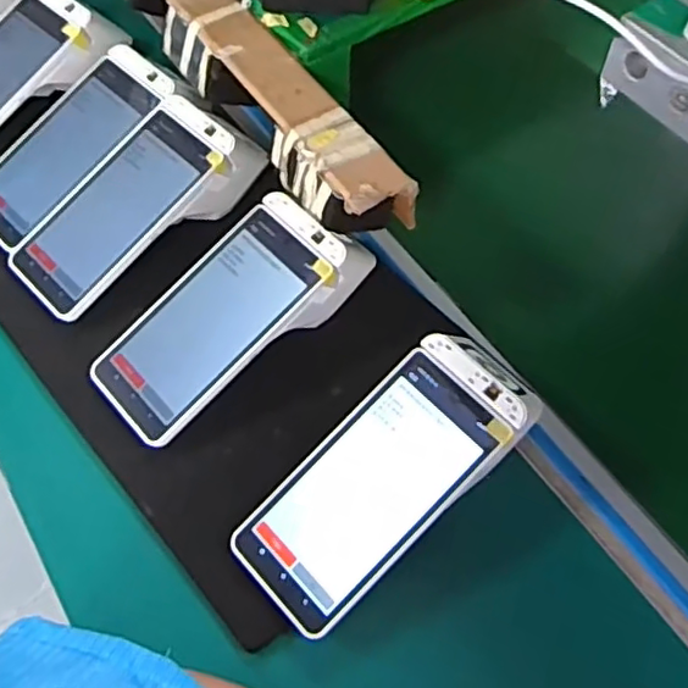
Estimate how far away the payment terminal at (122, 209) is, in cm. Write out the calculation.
Endpoints: (45, 307), (228, 124)
True size ≈ 20.1 cm
Apparent size = √((228 − 45)² + (307 − 124)²) = 259 px
Focal length ≈ 720 px
Depth = focal length × true size ÷ apparent size = 720 × 20.1 ÷ 259 = 55.9 cm
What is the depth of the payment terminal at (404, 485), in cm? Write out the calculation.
Endpoints: (266, 593), (497, 363)
True size ≈ 20.4 cm
Apparent size = √((497 − 266)² + (593 − 363)²) = 326 px
Depth = focal length × true size ÷ apparent size = 720 × 20.4 ÷ 326 = 45.1 cm
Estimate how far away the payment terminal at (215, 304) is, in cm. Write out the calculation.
Endpoints: (138, 437), (346, 236)
True size ≈ 20.8 cm
Apparent size = √((346 − 138)² + (437 − 236)²) = 289 px
Depth = focal length × true size ÷ apparent size = 720 × 20.8 ÷ 289 = 51.8 cm
